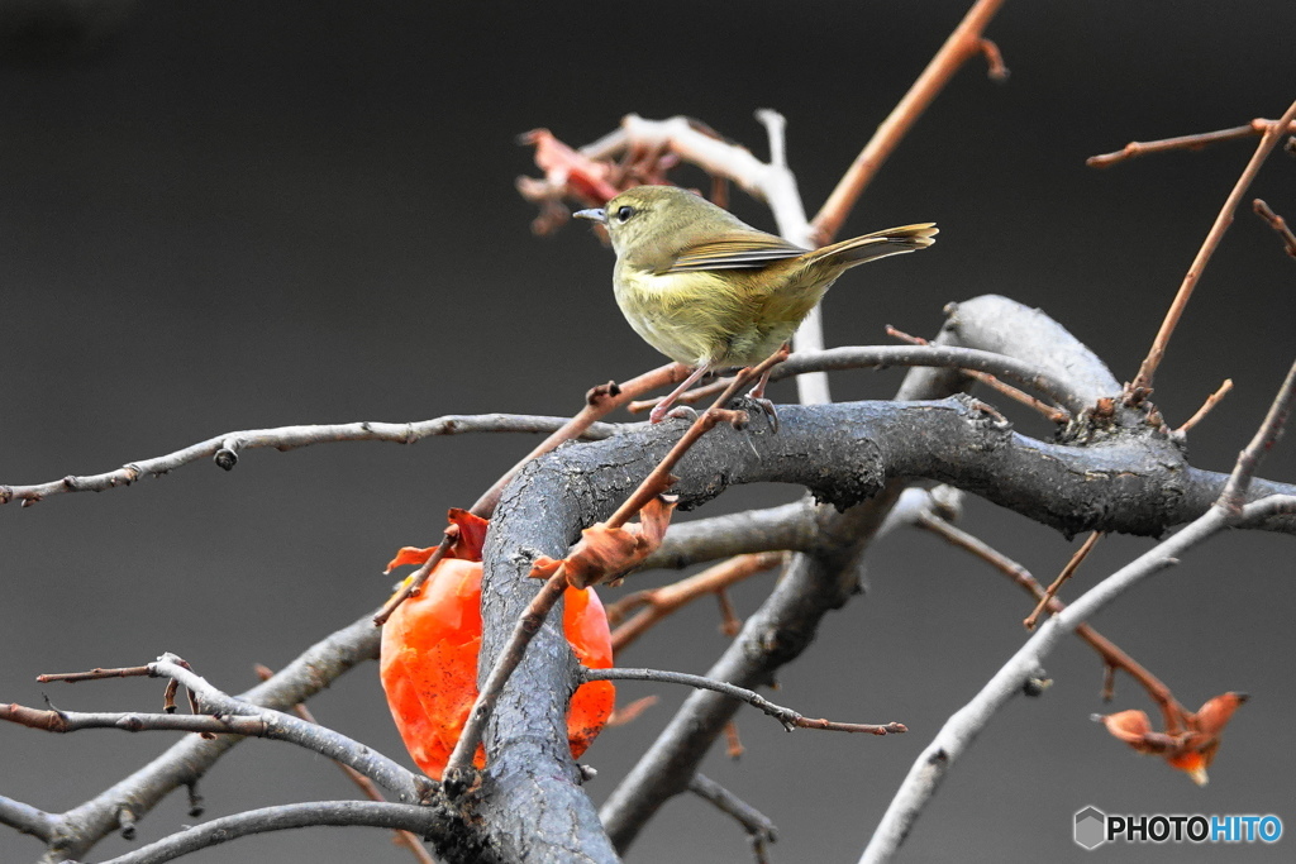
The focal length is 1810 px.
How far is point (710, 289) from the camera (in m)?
1.021
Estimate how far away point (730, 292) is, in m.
1.018
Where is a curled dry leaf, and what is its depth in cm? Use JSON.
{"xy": [610, 548], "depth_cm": 54.0}
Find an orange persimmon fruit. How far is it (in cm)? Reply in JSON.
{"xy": [454, 648], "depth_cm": 68.5}
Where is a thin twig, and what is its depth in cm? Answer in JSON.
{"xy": [737, 693], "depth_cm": 56.3}
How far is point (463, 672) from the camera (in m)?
0.687
